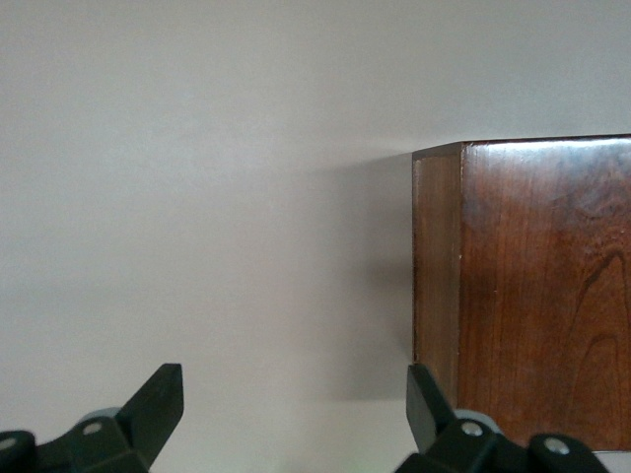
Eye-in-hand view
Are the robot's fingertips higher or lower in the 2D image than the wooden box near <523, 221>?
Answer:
lower
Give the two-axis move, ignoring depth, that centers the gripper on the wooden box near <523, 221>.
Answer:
right 21.4 cm, then up 6.3 cm
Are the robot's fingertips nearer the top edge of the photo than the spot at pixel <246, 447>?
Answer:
yes
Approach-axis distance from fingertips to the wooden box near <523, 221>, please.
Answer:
approximately 22.1 cm
